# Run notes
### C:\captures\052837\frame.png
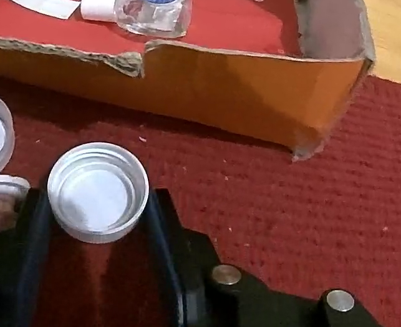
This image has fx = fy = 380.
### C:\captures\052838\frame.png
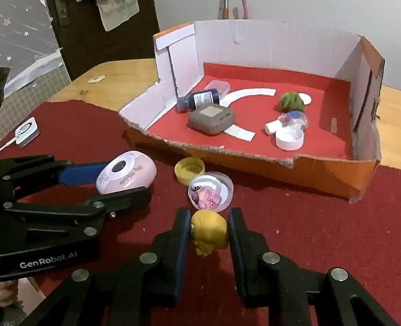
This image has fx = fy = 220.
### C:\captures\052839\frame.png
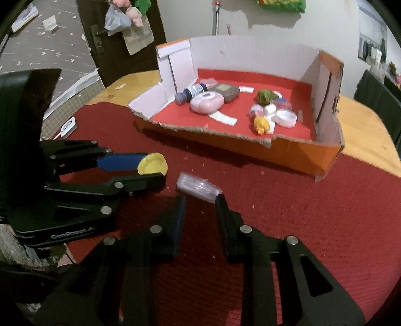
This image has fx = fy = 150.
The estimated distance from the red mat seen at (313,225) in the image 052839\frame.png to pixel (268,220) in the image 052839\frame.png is 4.9cm.
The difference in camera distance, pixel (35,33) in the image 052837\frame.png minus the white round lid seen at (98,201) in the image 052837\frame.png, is 4.8cm.
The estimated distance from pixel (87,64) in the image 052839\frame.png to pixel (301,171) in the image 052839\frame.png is 123.7cm.
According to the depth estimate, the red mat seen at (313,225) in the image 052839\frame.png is 10.8cm from the camera.
